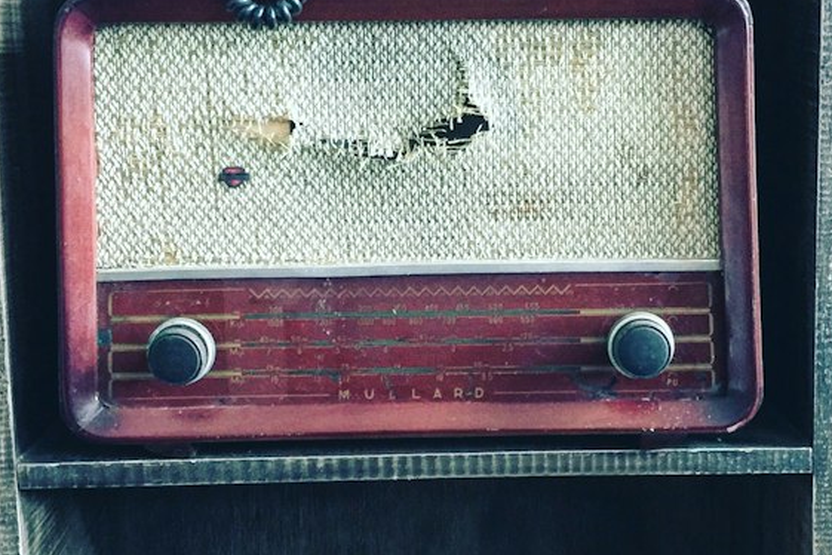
Input: Please tell me how long the wooden shelf board at (x=405, y=460) is. (in m)
Output: 0.47
